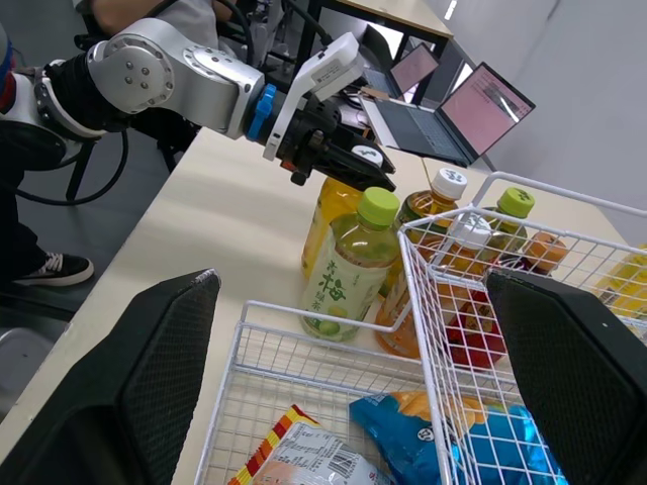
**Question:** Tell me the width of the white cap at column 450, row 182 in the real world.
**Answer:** Roughly 28 mm.

